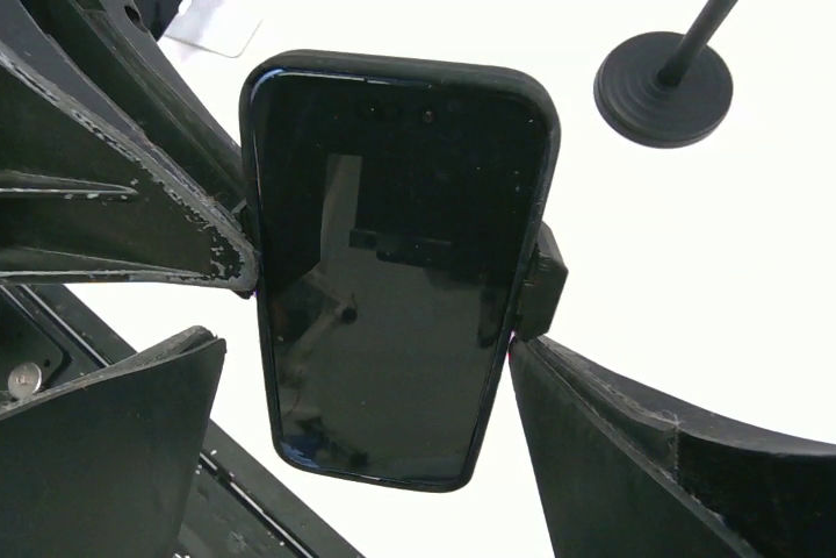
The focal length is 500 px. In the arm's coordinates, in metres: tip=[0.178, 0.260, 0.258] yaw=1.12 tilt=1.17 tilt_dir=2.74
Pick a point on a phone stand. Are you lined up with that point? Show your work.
Phone stand: at (664, 76)
Going straight down, the gripper lands at: (363, 338)
Offset right in the image ≈ 0.225 m
Offset up in the image ≈ 0.261 m
Image right, in the arm's axes = (cos(yaw), sin(yaw)) = (cos(1.12), sin(1.12)) = (0.436, 0.900)
Image up, in the arm's axes = (-sin(yaw), cos(yaw)) = (-0.900, 0.436)
Move = offset right × image right + offset up × image up = 0.225 × (0.436, 0.900) + 0.261 × (-0.900, 0.436) = (-0.137, 0.316) m
New position = tip + move = (0.178, 0.260) + (-0.137, 0.316) = (0.041, 0.576) m
Length of the move = √((-0.137)² + 0.316²) = 0.344 m
Lined up (within 0.02 m)? 0.344 ≥ 0.02, so no
